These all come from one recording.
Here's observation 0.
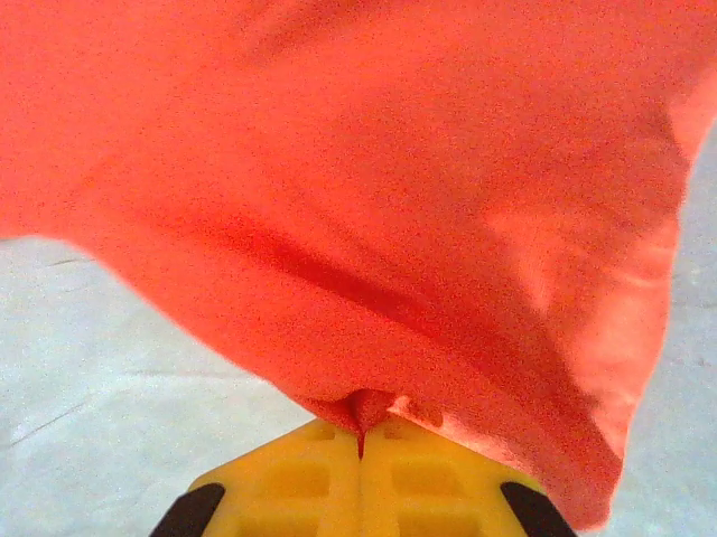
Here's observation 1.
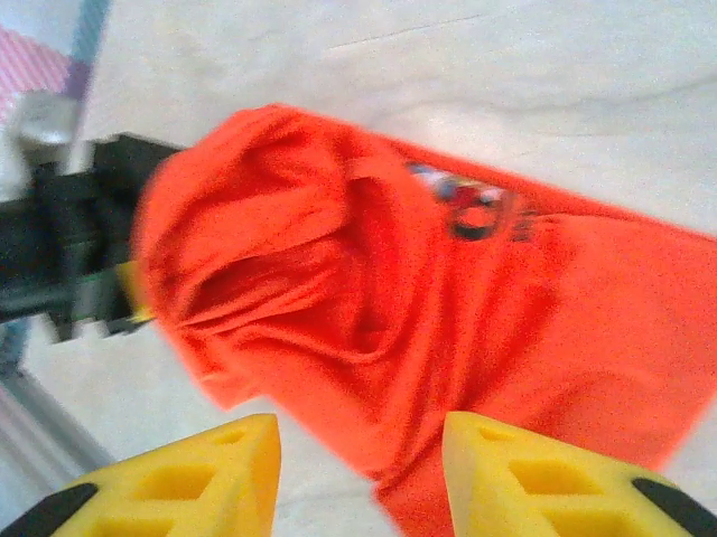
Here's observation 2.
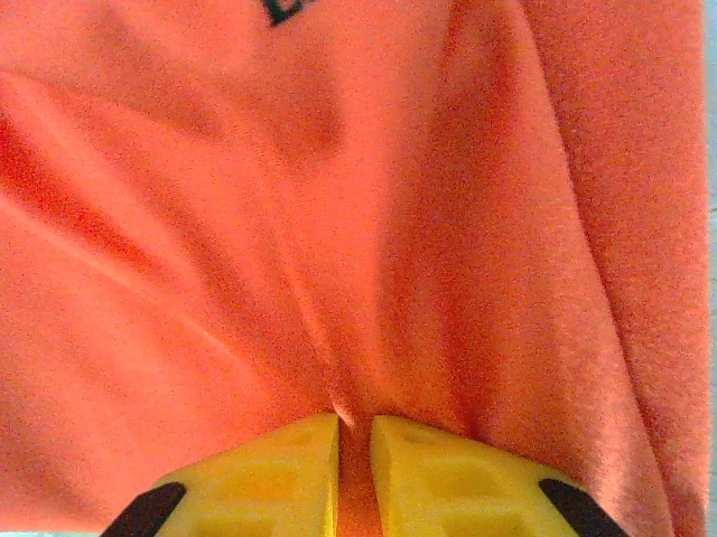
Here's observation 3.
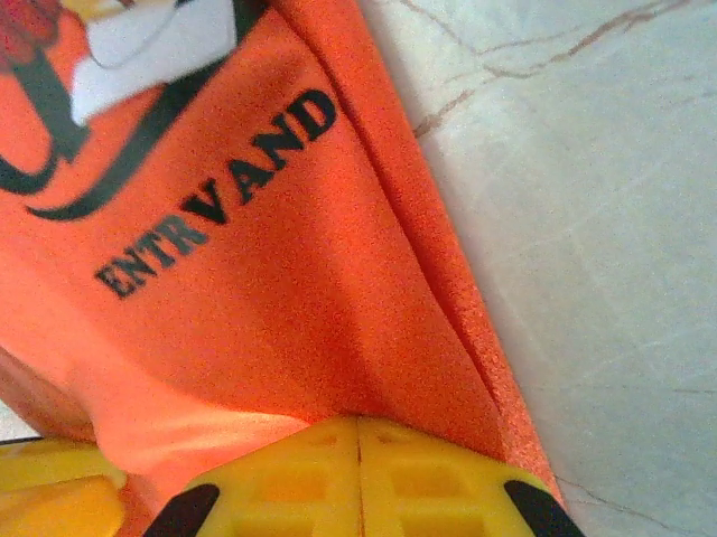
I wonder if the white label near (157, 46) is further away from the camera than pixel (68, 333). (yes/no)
No.
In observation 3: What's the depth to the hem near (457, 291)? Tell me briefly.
Approximately 6.6 centimeters.
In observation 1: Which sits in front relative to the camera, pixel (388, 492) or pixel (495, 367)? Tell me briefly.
Pixel (495, 367), by the look of it.
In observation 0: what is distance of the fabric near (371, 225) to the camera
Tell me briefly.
Approximately 10.2 centimeters.
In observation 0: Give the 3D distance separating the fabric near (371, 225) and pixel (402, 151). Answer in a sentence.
The distance is about 1.8 centimeters.
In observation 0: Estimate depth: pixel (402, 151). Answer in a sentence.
The camera is 9.6 centimeters from pixel (402, 151).
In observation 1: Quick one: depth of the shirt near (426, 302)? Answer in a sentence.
The depth is 21.3 centimeters.
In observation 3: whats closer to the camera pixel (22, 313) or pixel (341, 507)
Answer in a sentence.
Pixel (341, 507) is nearer the lens.
